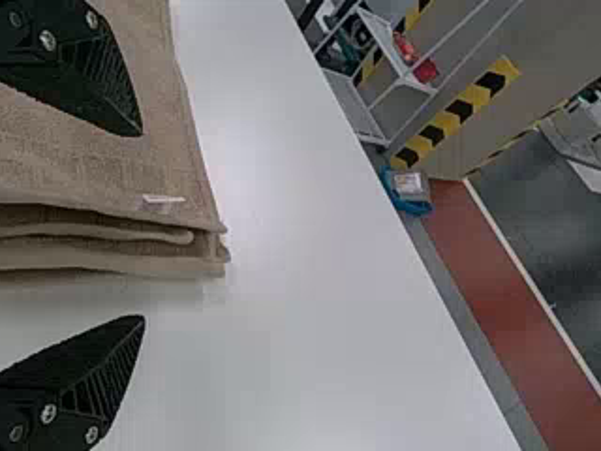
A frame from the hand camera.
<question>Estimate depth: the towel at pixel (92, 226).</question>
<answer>~0.24 m</answer>
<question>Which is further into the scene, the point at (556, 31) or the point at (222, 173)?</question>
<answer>The point at (556, 31)</answer>
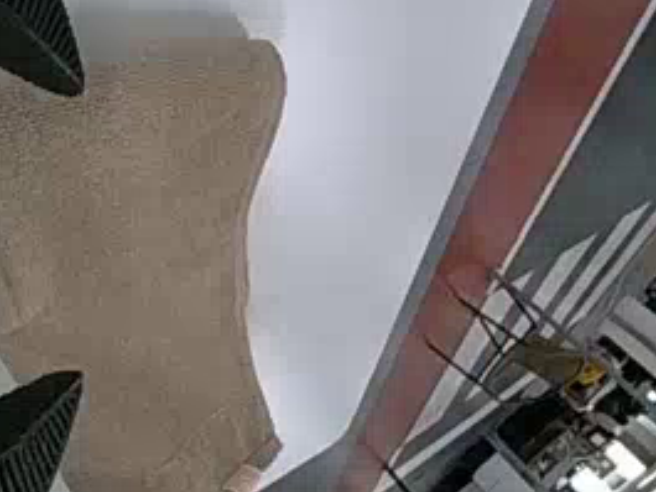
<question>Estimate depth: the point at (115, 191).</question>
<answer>~0.30 m</answer>
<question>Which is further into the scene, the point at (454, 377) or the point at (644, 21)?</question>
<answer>The point at (454, 377)</answer>
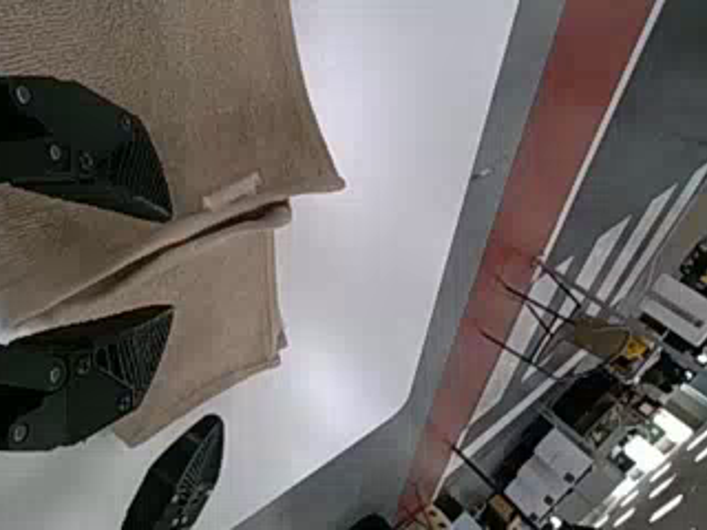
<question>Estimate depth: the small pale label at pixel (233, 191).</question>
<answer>~0.32 m</answer>
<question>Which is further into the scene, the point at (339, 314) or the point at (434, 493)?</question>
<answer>The point at (434, 493)</answer>
